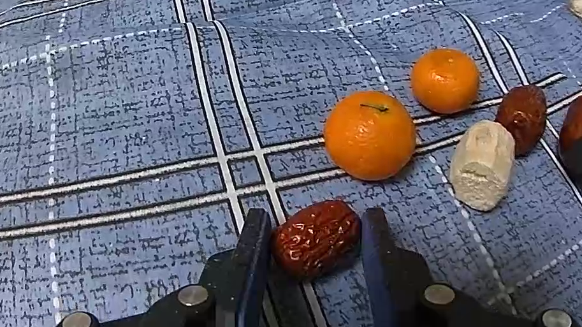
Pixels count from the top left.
Question: Check whether the orange at (x=369, y=132) measures more than 0.8 in from side to side. Yes or no?
Answer: Yes.

Question: I'm wondering whether the wrinkled red date at (x=316, y=236) is less wide than 1.8 in. Yes or no?
Answer: Yes.

Question: I'd like to know which is nearer the camera: the fruit group at (x=521, y=112) or the orange at (x=369, y=132).
Answer: The orange.

Question: What would a ruler say the wrinkled red date at (x=316, y=236) is, lengthwise?
Answer: 1.1 in.

